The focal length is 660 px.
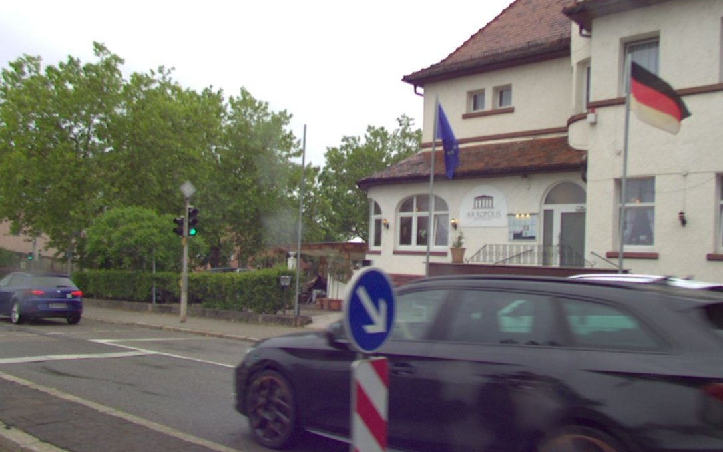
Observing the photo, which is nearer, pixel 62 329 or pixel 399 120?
pixel 62 329

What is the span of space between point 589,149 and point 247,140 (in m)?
25.1

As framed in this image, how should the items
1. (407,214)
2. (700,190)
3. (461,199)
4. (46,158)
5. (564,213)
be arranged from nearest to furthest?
(700,190) < (564,213) < (461,199) < (407,214) < (46,158)

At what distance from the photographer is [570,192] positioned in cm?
1843

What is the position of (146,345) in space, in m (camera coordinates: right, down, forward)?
(-4.63, 2.49, 14.07)

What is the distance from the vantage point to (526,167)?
18.8 metres

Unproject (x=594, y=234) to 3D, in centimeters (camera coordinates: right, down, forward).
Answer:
(594, 22, 1716)

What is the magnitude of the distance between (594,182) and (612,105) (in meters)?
1.90

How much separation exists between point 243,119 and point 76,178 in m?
13.8

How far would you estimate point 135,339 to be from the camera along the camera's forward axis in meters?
15.7

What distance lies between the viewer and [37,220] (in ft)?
99.4

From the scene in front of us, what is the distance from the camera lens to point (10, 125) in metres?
26.7

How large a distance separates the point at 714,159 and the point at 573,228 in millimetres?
3990

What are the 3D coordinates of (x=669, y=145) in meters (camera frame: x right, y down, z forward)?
(7.30, -1.85, 16.07)

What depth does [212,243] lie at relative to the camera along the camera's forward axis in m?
33.6

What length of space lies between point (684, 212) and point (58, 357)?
1373 cm

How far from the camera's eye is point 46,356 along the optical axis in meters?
11.3

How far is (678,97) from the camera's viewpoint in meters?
12.2

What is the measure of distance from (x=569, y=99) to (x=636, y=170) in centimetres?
461

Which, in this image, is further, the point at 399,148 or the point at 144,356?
the point at 399,148

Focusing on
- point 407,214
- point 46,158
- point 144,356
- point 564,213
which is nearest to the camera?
point 144,356

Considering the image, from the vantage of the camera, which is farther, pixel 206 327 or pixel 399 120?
pixel 399 120

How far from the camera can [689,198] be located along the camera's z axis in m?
15.7
